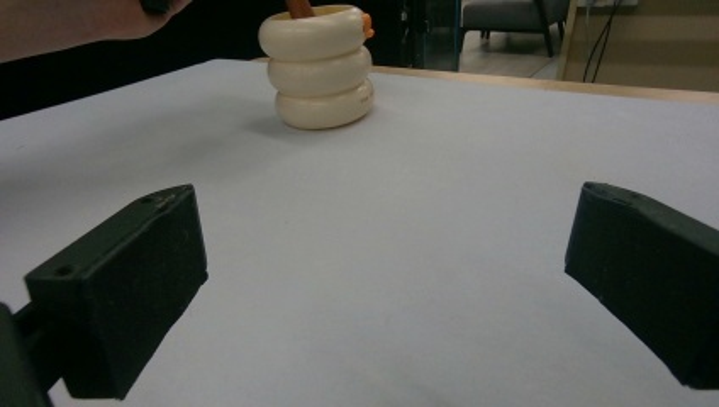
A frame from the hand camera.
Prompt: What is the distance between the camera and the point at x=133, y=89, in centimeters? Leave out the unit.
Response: 59.4

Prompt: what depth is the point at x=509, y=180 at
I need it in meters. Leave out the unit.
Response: 0.251

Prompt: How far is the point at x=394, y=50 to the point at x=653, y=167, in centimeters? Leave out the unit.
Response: 137.4

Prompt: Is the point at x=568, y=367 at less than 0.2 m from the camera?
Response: Yes

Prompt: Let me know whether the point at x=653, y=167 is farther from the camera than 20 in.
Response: No

